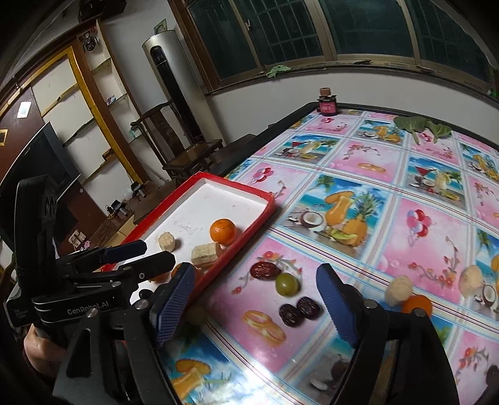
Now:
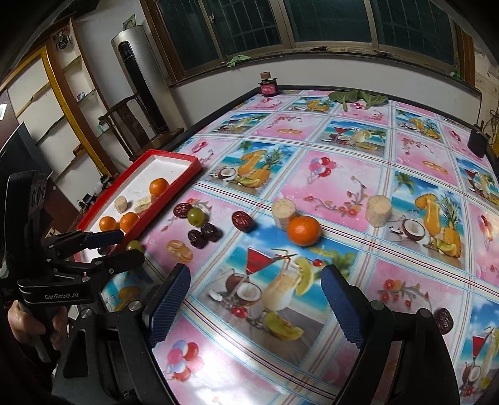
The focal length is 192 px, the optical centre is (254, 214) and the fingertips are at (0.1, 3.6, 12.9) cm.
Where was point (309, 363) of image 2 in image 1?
out of view
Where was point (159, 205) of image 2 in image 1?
[228, 259]
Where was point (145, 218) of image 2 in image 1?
[210, 276]
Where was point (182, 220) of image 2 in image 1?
[262, 283]
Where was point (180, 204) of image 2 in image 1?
[260, 263]
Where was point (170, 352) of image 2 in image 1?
out of view
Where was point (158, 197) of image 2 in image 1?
[226, 249]
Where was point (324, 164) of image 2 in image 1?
[420, 220]
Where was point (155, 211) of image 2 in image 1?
[222, 266]
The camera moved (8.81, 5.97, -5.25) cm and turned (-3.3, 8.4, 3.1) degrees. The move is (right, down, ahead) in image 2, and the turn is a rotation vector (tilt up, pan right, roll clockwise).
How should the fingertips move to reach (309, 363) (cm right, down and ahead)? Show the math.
Match in image 1: out of view, so can't triangulate
Estimated depth: about 11.9 cm
Right of the camera: about 4.5 cm
Down from the camera: about 12.4 cm
Offset = (right, down, depth) - fingertips = (4.5, 12.4, 11.9) - (0.1, 3.6, 12.9) = (4.4, 8.8, -1.0) cm
Is that point where the fingertips would close? no
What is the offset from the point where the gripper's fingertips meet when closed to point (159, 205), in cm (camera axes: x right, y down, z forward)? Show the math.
Match in image 1: (228, 259)
Lens distortion: small
Without the rotation = (228, 259) rotated by (3.3, -8.4, -3.1) degrees = (201, 251)
Disparity in y = 251 - 205 = 46 px
Pixels from centre = 251 - 214 = 37 px
Depth = (focal length * move down - pixels from centre * move ahead) / disparity = (192 * 5.97 - 37 * (-5.25)) / 46 = (1146.24 - (-194.25)) / 46 = 1340.49 / 46 = 29.1 cm
Right of the camera: about -15.7 cm
Down from the camera: about -1.4 cm
Offset = (right, down, depth) - fingertips = (-15.7, -1.4, 29.1) - (0.1, 3.6, 12.9) = (-15.8, -5.0, 16.2) cm
Is that point where the fingertips would close? no
